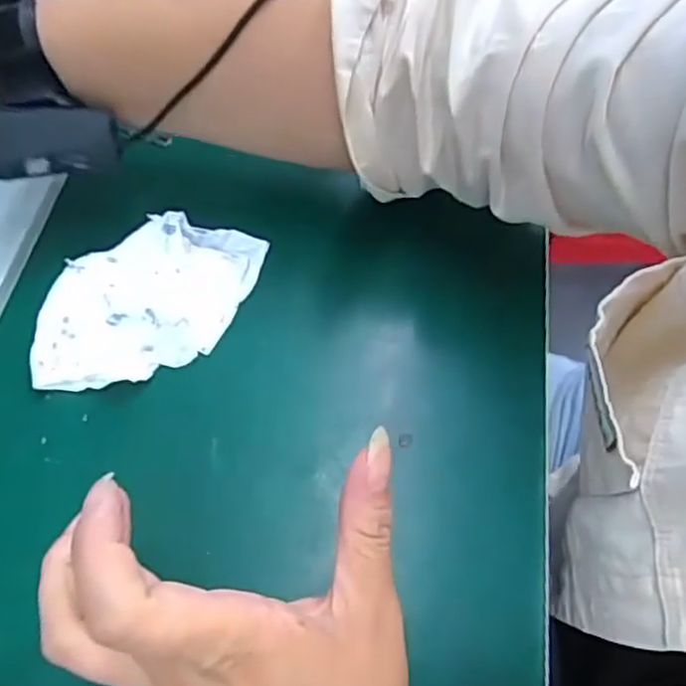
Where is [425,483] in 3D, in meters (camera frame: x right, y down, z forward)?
(0.039, 0.067, 0.325)

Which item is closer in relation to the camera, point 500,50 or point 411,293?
point 500,50

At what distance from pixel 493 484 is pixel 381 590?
124mm

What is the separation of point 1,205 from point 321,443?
226 millimetres

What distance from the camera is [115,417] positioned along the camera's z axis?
341 mm

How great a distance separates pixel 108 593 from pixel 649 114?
236 mm

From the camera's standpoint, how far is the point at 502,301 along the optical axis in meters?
0.370

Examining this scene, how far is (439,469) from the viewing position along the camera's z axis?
329 millimetres

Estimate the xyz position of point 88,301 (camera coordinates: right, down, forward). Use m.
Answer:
(-0.134, -0.022, 0.358)

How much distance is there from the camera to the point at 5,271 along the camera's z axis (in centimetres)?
36.9

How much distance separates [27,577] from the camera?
31.6 cm

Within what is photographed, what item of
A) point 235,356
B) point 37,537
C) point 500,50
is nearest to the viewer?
point 500,50

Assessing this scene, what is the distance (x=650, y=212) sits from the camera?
0.867 feet

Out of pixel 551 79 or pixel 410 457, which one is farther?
pixel 410 457

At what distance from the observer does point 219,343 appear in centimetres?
36.4

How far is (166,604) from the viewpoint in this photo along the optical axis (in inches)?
7.57

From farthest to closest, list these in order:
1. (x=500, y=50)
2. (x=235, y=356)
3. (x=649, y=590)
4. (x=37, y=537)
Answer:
(x=235, y=356)
(x=37, y=537)
(x=500, y=50)
(x=649, y=590)

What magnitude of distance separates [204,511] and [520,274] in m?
0.208

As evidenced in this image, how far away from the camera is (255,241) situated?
392 mm

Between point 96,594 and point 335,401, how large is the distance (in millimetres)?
179

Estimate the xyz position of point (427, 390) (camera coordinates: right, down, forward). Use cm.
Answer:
(4.3, 2.4, 35.2)

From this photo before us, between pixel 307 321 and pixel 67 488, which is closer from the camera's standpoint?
pixel 67 488

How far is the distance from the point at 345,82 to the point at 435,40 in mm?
45
